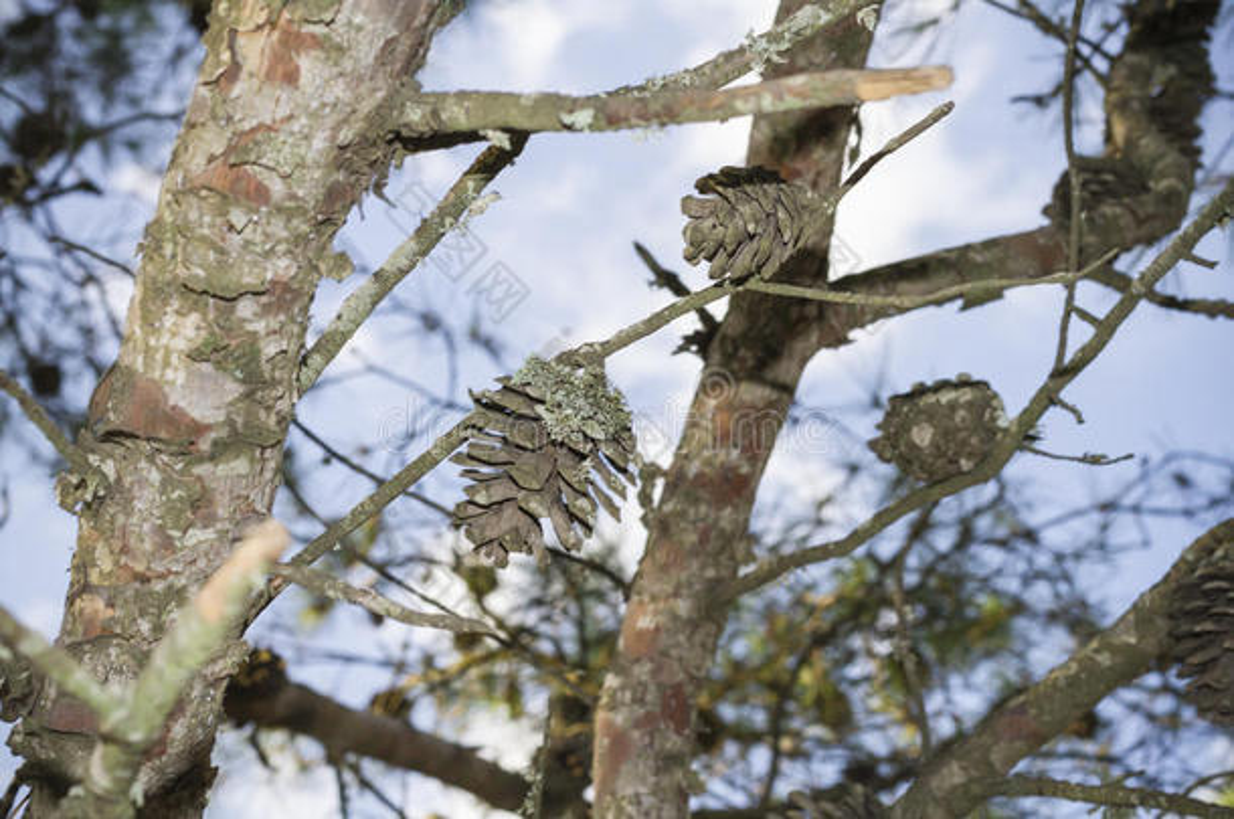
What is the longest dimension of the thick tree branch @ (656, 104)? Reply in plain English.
It's about 15.9cm long.
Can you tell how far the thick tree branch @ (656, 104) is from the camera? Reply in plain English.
It's 45.6cm away.
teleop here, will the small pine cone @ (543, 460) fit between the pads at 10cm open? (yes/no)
Yes.
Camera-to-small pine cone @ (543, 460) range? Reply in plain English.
Approximately 54.8cm.
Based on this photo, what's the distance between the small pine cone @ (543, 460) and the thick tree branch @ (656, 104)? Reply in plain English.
14.6cm
